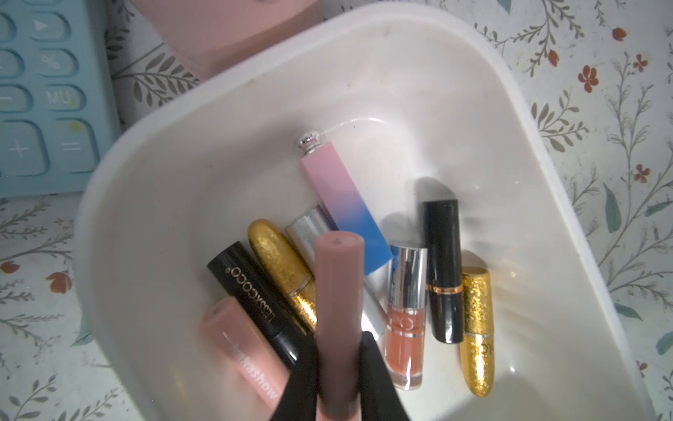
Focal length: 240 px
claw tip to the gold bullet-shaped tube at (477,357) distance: 9.8 cm.
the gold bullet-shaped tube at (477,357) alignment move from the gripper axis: Right by 8.3 cm / down by 4.6 cm.
